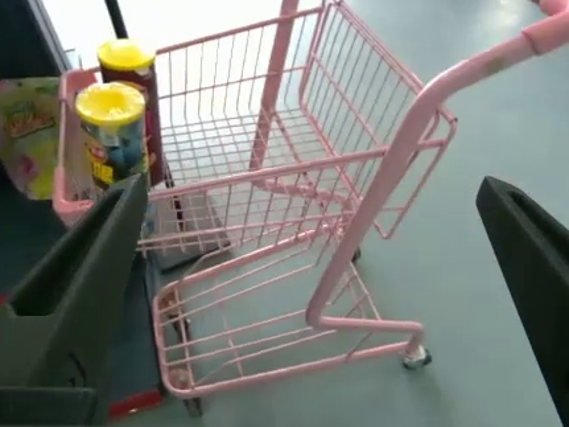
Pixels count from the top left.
the yellow lid near <110, 103> distance from lens	17 inches.
